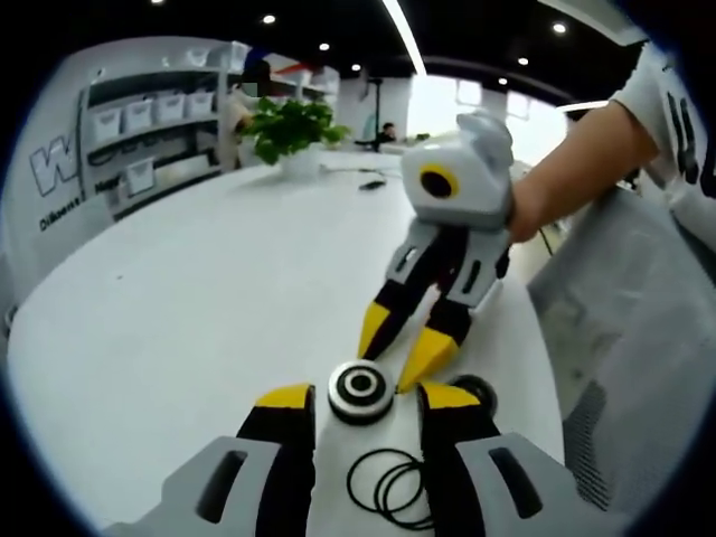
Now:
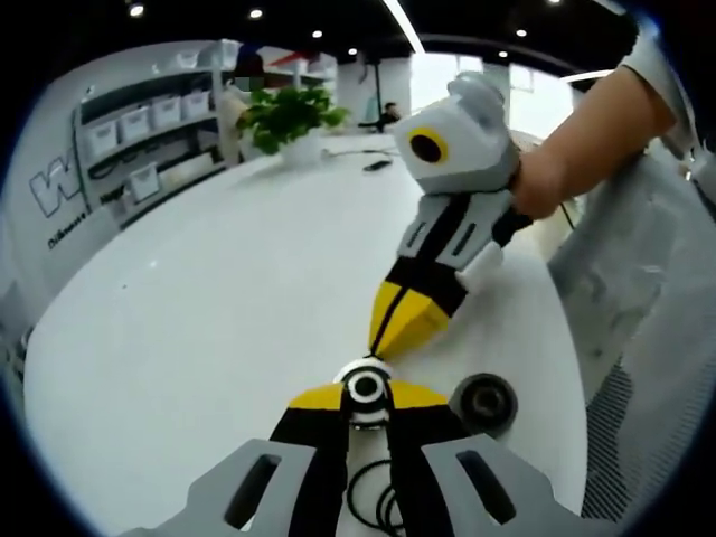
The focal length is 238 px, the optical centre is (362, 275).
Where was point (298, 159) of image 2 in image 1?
[295, 170]
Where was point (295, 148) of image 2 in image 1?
[295, 160]
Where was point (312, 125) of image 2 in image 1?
[313, 140]
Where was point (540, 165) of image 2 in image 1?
[529, 194]
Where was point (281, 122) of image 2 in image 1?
[284, 134]
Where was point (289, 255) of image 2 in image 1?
[287, 263]
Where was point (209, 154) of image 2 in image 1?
[206, 156]
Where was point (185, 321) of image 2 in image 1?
[183, 317]
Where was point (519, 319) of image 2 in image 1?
[499, 333]
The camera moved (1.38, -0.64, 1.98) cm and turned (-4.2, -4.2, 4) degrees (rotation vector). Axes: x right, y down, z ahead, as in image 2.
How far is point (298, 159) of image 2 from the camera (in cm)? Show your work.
Match in image 1: (295, 170)
Lens distortion: too large to triangulate
Estimated depth ≈ 69.1 cm
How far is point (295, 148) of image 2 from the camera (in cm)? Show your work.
Match in image 1: (295, 160)
Lens distortion: too large to triangulate
Estimated depth ≈ 66.3 cm
